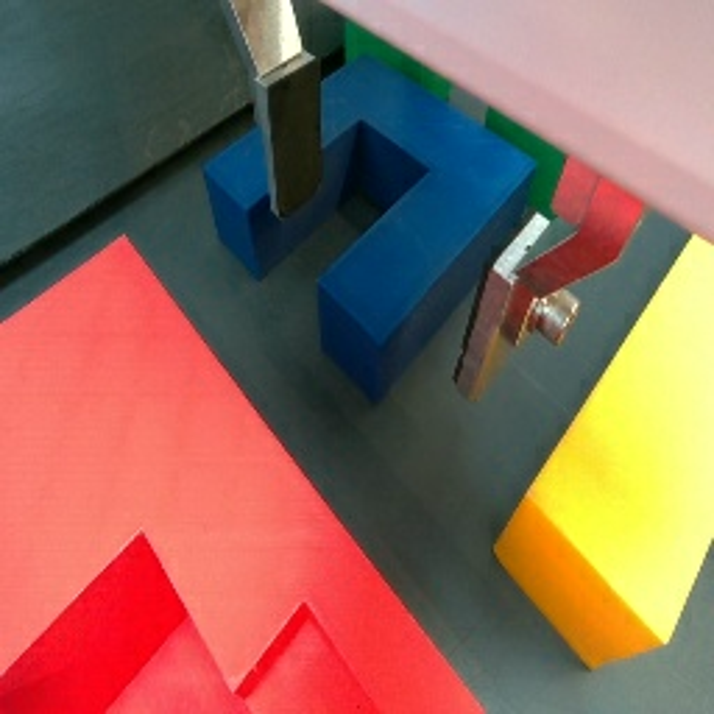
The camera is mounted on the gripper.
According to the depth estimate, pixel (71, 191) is twenty centimetres from the camera.
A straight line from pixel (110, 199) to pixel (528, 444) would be twenty-one centimetres long.
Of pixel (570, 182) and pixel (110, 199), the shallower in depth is pixel (570, 182).
